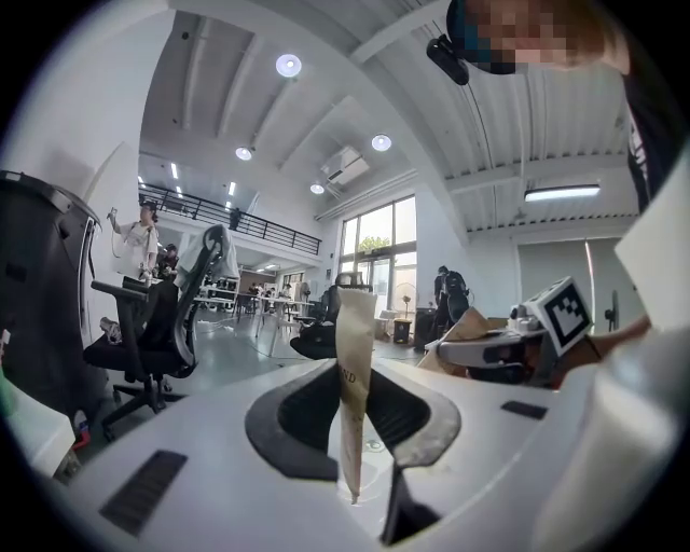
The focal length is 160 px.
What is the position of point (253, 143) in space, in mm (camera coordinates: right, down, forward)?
(-3152, -4517, 4156)

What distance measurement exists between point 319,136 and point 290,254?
164.91 inches

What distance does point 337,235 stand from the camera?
6082 mm

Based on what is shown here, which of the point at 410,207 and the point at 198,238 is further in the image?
the point at 410,207

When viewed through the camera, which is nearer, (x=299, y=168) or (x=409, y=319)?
(x=409, y=319)

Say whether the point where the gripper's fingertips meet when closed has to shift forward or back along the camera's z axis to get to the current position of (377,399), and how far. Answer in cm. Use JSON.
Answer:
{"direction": "back", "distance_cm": 3.3}

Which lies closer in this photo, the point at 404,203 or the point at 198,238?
the point at 198,238

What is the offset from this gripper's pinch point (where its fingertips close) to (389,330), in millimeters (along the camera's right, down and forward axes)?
(1045, 1271, 3684)

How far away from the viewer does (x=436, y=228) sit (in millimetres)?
3832

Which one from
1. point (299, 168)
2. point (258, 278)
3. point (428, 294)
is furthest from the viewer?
point (258, 278)

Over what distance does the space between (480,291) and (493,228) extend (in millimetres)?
1467

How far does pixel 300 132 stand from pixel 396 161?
3.21 metres

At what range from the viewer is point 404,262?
15.012ft

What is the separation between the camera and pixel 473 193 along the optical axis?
6.756 feet

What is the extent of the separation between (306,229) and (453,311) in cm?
605.9

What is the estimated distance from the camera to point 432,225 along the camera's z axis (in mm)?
3892

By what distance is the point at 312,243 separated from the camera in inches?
256.95

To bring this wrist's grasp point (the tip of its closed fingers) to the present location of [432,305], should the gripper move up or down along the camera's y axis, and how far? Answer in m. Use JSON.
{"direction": "down", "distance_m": 0.593}

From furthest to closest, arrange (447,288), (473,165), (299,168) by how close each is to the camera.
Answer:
1. (299,168)
2. (447,288)
3. (473,165)

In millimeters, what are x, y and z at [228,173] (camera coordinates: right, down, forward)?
(-4440, -3883, 4665)

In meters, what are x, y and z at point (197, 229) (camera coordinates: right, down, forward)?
(-4.702, -1.501, 3.960)

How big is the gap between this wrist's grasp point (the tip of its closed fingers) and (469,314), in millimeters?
168

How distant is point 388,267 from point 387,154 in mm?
3667

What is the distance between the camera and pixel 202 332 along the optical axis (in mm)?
2170

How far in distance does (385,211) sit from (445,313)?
4059 millimetres

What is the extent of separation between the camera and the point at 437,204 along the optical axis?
151.85 inches

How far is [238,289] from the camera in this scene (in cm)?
540.7
